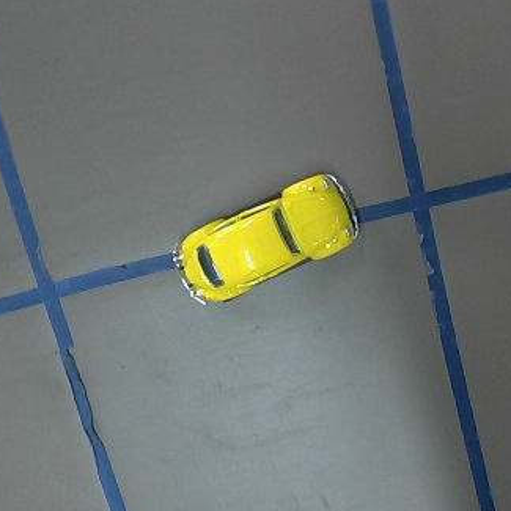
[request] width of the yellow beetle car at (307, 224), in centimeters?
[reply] 4 cm wide.
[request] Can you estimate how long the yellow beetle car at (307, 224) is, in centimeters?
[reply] Looks like 11 cm.
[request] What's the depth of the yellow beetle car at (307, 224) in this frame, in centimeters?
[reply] I'd say 41 cm.
